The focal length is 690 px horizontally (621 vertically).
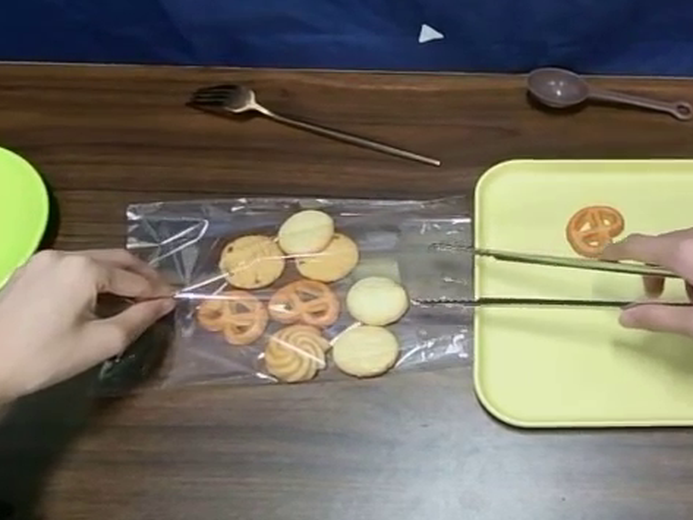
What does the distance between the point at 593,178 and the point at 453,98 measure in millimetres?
142

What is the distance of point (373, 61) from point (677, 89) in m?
0.26

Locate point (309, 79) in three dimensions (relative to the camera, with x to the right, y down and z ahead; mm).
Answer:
(-29, -167, 597)

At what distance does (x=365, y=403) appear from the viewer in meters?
0.45

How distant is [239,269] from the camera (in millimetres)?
502

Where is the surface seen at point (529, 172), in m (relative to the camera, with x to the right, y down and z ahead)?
(0.134, -0.073, 0.499)

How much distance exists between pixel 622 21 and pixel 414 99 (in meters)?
0.18

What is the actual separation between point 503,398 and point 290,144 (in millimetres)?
281

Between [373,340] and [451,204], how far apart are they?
128 millimetres

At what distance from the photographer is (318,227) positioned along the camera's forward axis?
514 mm

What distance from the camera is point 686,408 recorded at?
0.39 meters

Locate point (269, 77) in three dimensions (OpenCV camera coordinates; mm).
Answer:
(-62, -171, 610)

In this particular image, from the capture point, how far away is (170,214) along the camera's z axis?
53.1 centimetres

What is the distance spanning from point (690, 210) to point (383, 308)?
24.0 cm

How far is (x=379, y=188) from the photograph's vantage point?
527 millimetres

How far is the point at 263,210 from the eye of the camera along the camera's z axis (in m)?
0.52

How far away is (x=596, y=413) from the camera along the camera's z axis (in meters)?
0.40

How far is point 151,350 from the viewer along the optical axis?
19.07 inches
